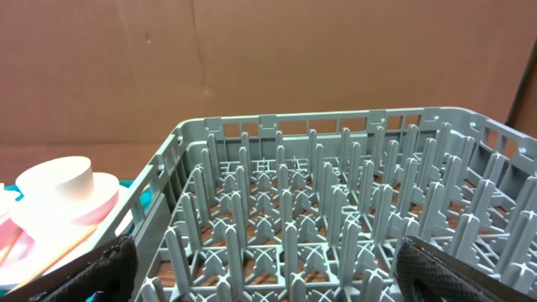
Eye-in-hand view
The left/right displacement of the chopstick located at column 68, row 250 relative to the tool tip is 22 centimeters to the left.
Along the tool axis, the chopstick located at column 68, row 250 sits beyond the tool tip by 16 centimeters.
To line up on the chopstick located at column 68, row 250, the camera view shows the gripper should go down.
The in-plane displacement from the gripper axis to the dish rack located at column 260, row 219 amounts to 1 centimeter to the left and 15 centimeters down.
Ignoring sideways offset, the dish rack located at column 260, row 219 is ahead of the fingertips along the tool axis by 21 centimeters.
